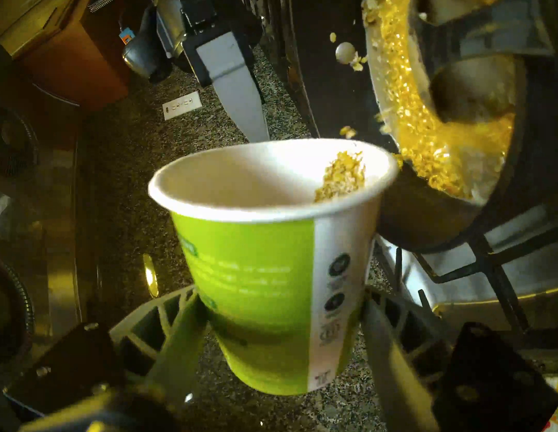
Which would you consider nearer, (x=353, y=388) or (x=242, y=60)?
(x=242, y=60)

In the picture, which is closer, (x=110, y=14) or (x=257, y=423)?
(x=257, y=423)

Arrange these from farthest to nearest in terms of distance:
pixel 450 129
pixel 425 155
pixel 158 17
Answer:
pixel 158 17
pixel 425 155
pixel 450 129

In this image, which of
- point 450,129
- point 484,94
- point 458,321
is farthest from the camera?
point 458,321

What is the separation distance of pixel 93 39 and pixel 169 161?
0.431 meters

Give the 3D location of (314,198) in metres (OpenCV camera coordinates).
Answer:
(0.018, -0.009, 0.123)

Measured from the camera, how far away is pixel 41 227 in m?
0.489

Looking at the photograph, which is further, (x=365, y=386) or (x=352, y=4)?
(x=365, y=386)

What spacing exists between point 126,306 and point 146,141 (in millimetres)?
432

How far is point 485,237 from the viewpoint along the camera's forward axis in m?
0.184

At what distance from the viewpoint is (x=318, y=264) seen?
0.068 metres

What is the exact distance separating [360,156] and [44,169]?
0.773 meters

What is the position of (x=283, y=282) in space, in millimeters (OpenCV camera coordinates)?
(1, 19, 69)

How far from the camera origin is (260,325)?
80mm

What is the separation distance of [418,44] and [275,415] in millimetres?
527

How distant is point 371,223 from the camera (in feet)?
0.239

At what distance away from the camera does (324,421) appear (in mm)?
386

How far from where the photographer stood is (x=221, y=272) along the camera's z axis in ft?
0.237

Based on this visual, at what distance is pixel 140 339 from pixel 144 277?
0.522 m

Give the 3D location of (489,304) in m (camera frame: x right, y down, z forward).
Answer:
(0.198, 0.083, 0.205)

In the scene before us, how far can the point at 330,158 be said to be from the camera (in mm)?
113

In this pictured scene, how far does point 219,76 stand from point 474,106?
14.2 cm

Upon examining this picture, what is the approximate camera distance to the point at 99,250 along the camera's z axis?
21.96 inches
